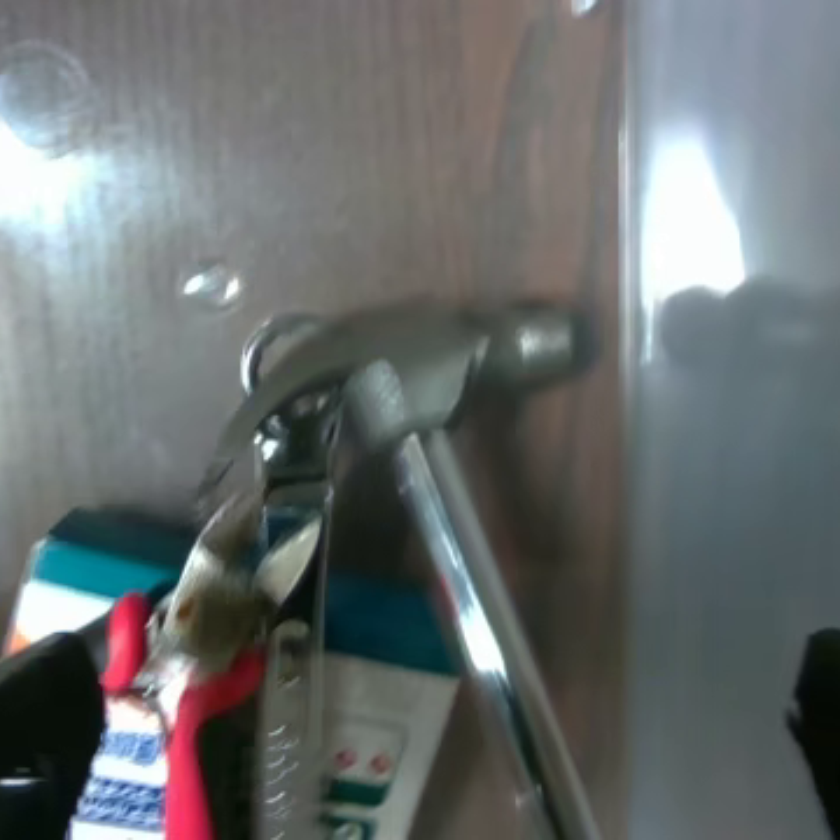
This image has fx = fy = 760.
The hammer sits 137 mm from the camera.
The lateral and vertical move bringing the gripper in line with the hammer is 5 mm to the left and 24 mm up.
